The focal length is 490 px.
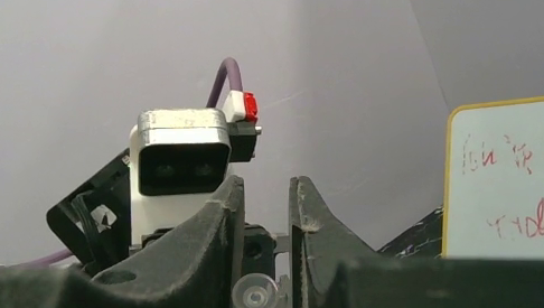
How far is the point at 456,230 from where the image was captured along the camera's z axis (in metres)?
0.656

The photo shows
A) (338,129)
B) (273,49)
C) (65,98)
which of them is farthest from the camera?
(338,129)

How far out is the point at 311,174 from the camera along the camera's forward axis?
2.819ft

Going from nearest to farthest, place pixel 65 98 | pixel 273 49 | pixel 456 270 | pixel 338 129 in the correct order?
1. pixel 456 270
2. pixel 65 98
3. pixel 273 49
4. pixel 338 129

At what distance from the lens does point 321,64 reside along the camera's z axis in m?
0.837

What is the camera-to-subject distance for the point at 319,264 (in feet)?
0.265

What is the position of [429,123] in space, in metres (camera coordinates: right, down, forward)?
(0.309, -0.060, 0.939)

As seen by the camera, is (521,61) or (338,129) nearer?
(521,61)

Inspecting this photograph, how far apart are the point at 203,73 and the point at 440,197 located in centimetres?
52.6

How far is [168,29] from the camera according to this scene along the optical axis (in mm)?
737

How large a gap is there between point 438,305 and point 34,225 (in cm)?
76.9

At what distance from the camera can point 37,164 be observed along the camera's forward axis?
0.701 meters

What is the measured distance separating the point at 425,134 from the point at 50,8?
684mm

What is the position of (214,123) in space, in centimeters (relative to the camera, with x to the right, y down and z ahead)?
(-2.7, -1.5, 23.4)

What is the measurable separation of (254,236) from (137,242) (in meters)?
0.062

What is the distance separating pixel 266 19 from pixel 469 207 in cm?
42.7

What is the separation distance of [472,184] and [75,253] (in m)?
0.516

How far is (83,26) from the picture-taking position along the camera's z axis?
2.281ft

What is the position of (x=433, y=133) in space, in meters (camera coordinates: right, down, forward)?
(0.320, -0.040, 0.945)

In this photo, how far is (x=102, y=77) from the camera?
715 mm

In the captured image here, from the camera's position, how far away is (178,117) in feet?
0.762

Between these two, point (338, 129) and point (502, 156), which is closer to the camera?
point (502, 156)

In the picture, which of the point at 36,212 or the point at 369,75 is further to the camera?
the point at 369,75
